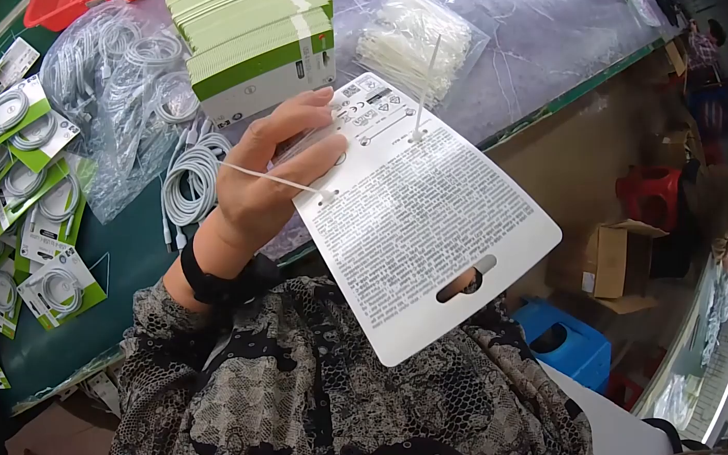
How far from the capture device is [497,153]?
1.615m

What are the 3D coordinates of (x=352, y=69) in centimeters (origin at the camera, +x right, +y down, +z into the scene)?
(-0.9, -23.1, 42.6)

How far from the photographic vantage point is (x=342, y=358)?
0.254 metres

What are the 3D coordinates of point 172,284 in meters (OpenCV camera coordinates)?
(-0.184, 0.056, 0.266)

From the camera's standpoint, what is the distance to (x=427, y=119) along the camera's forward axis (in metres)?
0.182

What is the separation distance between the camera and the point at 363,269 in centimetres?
15.0

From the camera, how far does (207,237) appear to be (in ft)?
0.831

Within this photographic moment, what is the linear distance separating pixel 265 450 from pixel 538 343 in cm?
118.2

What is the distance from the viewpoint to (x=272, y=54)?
321 millimetres

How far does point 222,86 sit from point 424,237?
315 millimetres

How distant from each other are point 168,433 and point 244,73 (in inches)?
14.94

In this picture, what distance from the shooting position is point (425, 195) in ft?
0.518

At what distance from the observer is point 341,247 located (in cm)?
16.0

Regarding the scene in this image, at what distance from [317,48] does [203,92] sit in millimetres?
149

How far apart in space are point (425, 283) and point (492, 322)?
10.57 inches

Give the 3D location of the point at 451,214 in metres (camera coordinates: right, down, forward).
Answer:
(0.042, -0.006, 0.148)

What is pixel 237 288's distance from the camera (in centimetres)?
36.4

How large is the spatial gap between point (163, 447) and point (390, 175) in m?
0.251
